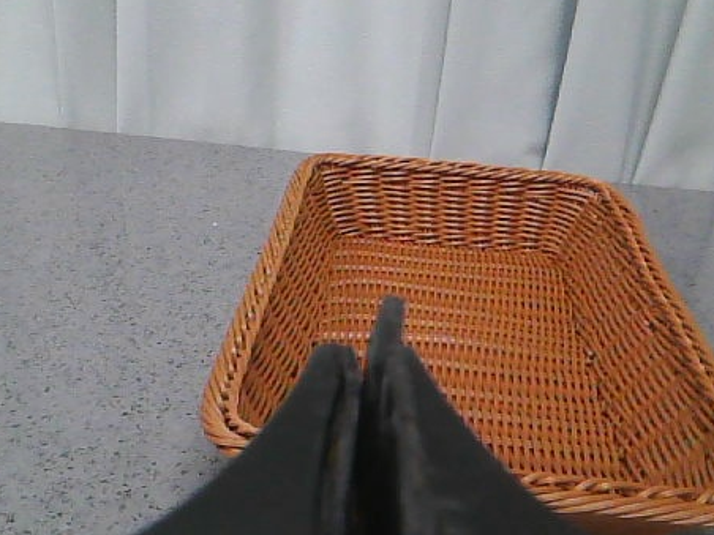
Depth reading at the brown wicker basket located at column 656, row 338, in cm? Use a full sentence.
The camera sees the brown wicker basket located at column 656, row 338 at a depth of 43.1 centimetres.

Pick the nearer of pixel column 51, row 201 and pixel column 302, row 333. Use a full sentence.
Of the two, pixel column 51, row 201 and pixel column 302, row 333, the one nearest the camera is pixel column 302, row 333.

the camera and pixel column 387, row 327 more than 30 centimetres apart? Write 1 for yes and 0 for no.
0

farther from camera: pixel column 433, row 253 or pixel column 450, row 324? Use a full sentence.
Of pixel column 433, row 253 and pixel column 450, row 324, the more distant from the viewpoint is pixel column 433, row 253.

what depth is pixel column 319, row 27 at
Measure in cm. Use a full sentence.
Seen from the camera, pixel column 319, row 27 lies at a depth of 72.7 centimetres.

